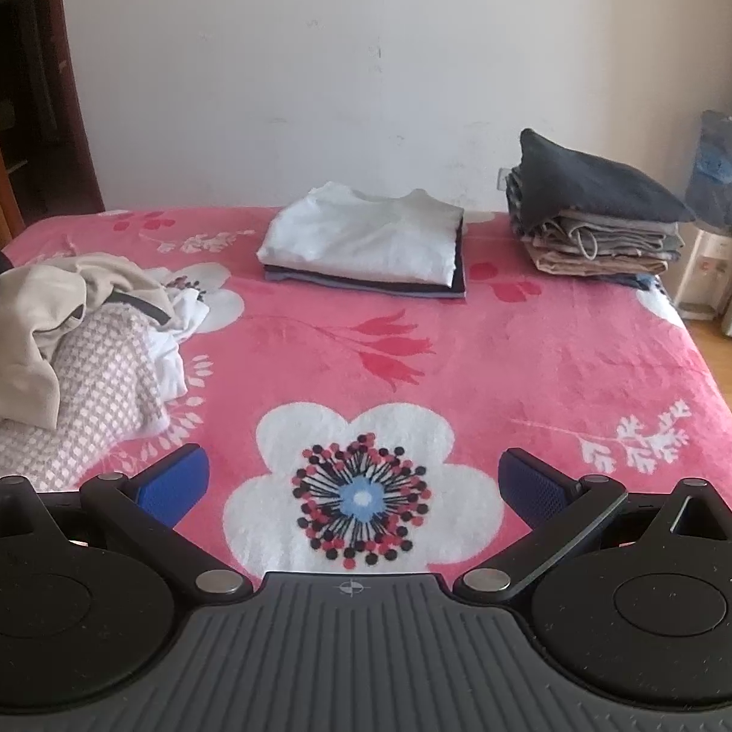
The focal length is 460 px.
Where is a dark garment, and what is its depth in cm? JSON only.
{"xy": [585, 180], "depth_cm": 55.8}
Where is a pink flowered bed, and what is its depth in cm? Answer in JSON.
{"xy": [502, 369], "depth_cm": 50.6}
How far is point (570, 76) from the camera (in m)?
1.10
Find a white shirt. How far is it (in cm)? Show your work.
Pixel: (363, 236)
Opposite edges: (270, 224), (457, 241)
Size in pixels = √((457 − 270)² + (241 − 224)²) = 188 px
True size ≈ 27.5 cm
Depth = focal length × true size / size in pixels = 460 × 27.5 / 188 = 67.3 cm
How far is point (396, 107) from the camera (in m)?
1.28
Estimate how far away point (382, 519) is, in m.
0.38
